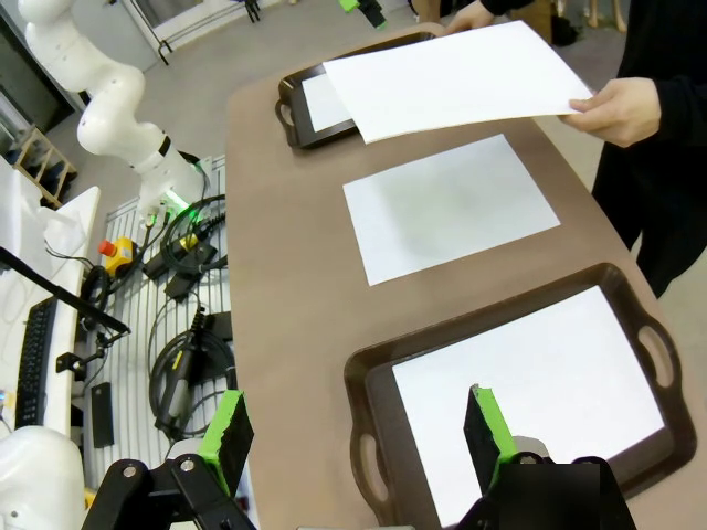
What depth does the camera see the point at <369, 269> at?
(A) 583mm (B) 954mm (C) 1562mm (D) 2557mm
(A) 583mm

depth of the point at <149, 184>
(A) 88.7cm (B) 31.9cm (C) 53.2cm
(A) 88.7cm

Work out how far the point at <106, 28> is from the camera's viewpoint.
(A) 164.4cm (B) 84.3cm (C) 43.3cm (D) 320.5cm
(D) 320.5cm

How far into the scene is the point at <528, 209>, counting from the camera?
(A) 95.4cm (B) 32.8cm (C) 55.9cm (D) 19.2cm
(C) 55.9cm

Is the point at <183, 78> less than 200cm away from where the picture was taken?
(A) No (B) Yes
(A) No

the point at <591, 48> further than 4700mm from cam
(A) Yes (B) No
(B) No

